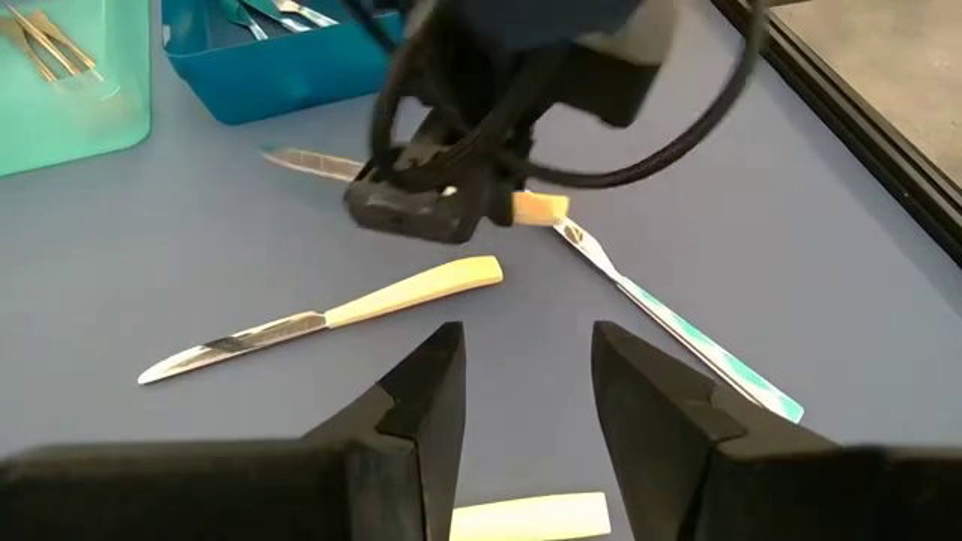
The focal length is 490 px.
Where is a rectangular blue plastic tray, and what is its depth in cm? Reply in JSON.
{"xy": [256, 80], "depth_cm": 35.5}
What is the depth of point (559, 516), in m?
0.234
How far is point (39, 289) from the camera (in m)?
0.308
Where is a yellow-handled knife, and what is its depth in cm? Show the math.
Location: (472, 272)
Edges: (157, 364), (498, 266)
Size in the image = √((498 - 157)² + (364 - 266)²) = 355 px
Physical size ≈ 20.7 cm
Distance = focal length · physical size / size in the image = 490 · 20.7 / 355 = 28.6 cm
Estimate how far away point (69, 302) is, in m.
0.303
